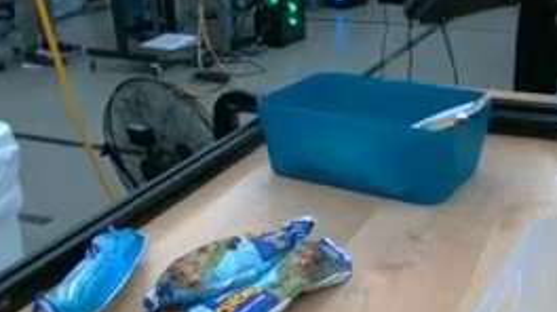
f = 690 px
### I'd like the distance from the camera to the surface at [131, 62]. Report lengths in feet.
15.0 feet.

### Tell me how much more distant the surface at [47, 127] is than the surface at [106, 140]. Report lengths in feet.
4.4 feet.

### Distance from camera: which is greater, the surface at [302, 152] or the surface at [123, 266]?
The surface at [302, 152].

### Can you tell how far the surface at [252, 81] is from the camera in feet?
13.0 feet.

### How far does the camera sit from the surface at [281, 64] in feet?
14.6 feet.

